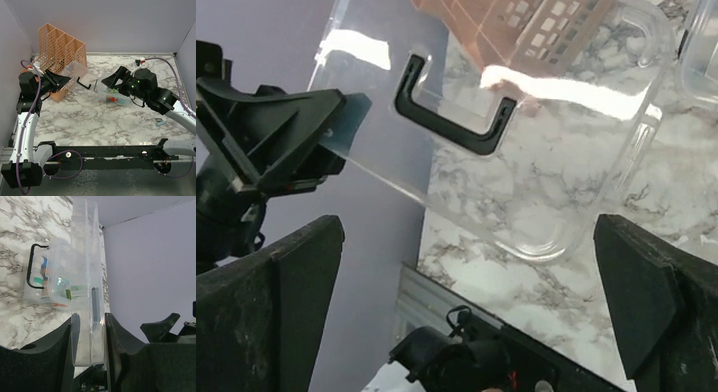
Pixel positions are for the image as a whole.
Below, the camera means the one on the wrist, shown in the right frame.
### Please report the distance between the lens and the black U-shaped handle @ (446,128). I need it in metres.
0.280 metres

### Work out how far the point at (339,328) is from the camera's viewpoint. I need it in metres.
0.795 metres

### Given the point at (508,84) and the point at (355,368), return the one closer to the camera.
the point at (508,84)

